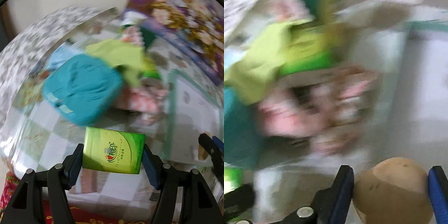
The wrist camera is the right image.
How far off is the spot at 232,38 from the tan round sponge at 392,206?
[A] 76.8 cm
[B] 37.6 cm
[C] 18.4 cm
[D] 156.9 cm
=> [B]
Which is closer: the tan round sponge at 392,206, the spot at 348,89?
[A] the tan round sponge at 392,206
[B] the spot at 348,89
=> [A]
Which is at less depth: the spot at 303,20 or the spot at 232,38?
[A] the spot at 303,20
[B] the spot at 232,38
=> [A]
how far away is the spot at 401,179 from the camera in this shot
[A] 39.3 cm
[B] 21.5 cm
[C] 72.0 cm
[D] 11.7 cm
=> [D]
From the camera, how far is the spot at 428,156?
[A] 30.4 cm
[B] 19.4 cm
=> [B]
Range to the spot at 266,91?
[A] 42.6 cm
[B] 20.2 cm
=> [B]
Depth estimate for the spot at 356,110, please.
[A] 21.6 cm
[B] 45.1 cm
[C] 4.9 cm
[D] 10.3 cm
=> [A]
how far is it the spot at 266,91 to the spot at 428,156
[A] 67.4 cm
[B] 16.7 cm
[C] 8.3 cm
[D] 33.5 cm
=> [B]
